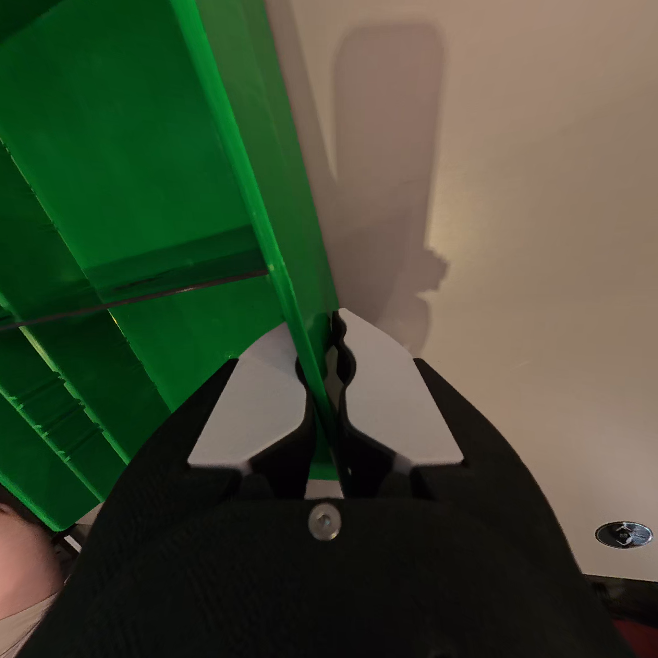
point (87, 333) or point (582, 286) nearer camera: Point (582, 286).
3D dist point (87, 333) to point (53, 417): 5.8 cm.
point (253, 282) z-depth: 17.5 cm.
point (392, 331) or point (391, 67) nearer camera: Point (391, 67).
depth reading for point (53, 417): 18.1 cm.
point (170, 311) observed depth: 19.9 cm.
